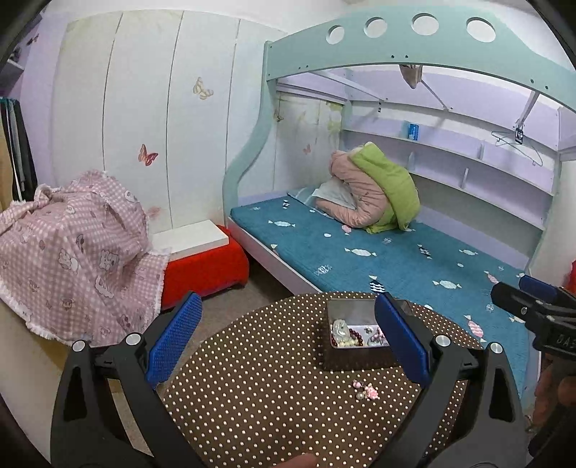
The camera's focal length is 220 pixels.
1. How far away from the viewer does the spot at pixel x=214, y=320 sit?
115.4 centimetres
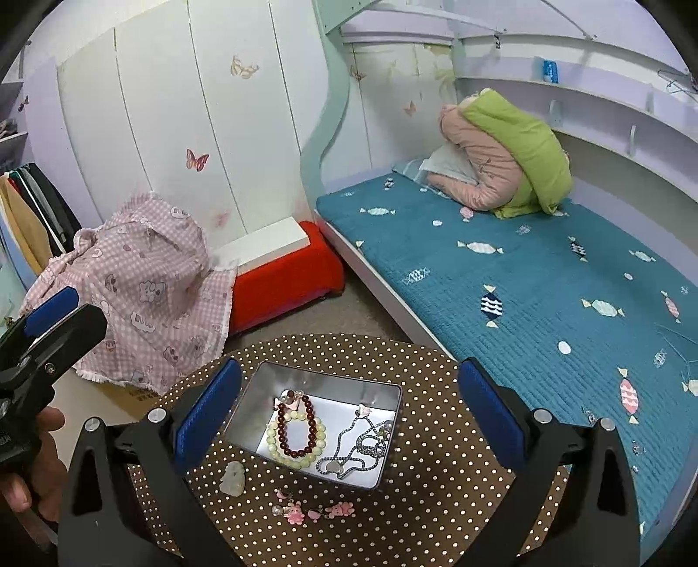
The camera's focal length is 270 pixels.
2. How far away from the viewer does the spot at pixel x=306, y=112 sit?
115.8 centimetres
